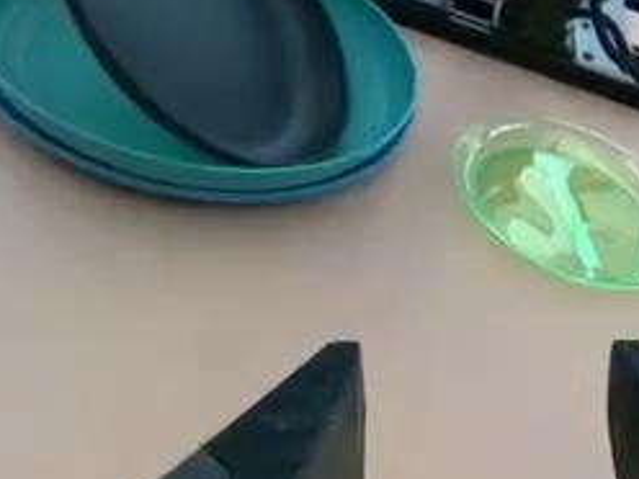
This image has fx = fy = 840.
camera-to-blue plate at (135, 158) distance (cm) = 41.2
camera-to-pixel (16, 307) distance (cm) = 36.8
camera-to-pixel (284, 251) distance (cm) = 42.8
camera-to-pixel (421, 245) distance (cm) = 45.4
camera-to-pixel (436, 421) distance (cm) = 37.1
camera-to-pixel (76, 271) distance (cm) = 38.9
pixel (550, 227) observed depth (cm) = 48.9
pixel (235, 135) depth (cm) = 44.4
